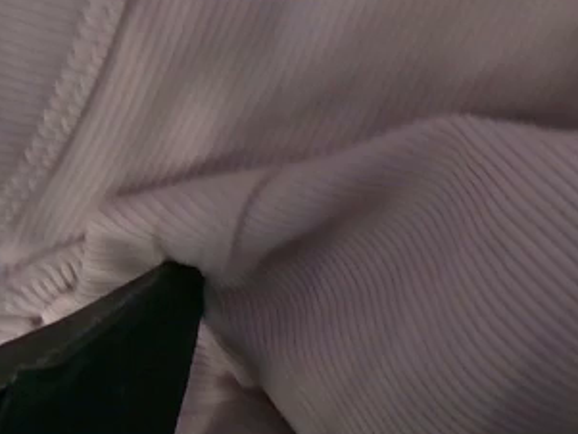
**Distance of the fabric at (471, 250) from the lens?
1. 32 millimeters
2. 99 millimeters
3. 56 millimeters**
2. 99 millimeters

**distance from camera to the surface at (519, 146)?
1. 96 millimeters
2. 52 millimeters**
1. 96 millimeters

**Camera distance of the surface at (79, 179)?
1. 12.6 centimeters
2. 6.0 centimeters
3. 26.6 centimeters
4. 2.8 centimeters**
1. 12.6 centimeters

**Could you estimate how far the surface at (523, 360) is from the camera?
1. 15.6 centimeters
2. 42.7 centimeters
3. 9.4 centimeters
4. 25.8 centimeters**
3. 9.4 centimeters

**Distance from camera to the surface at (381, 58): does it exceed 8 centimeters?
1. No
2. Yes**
2. Yes

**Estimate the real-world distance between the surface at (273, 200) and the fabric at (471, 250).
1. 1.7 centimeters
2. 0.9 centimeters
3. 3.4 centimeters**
3. 3.4 centimeters

